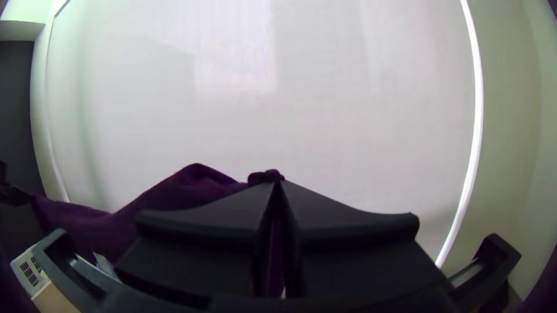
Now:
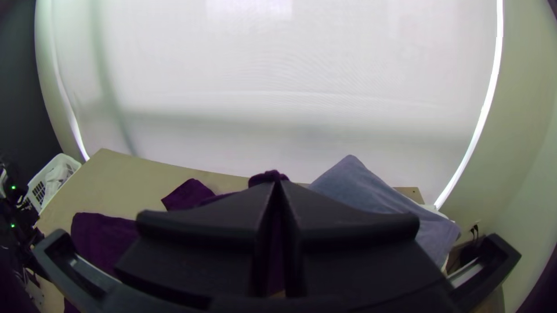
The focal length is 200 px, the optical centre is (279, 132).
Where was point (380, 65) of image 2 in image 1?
[360, 183]
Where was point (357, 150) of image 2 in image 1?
hidden
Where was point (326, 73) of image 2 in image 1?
hidden
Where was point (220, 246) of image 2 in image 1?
on the gripper
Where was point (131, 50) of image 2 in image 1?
[122, 164]
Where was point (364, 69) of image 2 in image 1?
[345, 190]
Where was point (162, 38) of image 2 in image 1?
[150, 161]
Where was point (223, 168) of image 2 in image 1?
hidden
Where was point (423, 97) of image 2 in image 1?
[405, 197]
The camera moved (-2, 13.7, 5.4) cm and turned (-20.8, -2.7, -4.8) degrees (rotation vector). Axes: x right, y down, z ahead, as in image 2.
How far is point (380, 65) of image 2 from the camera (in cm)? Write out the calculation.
Same point in image 1: (360, 183)
Lens distortion: too large to triangulate
Depth by eye ~ 41.7 cm
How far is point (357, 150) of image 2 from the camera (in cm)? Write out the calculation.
Same point in image 1: hidden, so can't triangulate
Depth by eye ~ 54.3 cm
